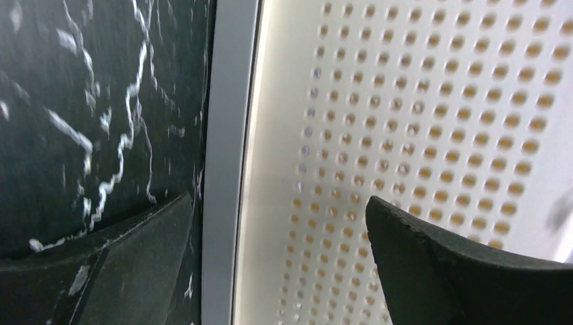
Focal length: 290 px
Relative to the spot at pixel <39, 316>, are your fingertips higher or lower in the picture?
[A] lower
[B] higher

B

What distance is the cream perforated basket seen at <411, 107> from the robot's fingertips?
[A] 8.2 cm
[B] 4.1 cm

A

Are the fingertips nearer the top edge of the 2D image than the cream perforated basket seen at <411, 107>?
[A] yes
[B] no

B

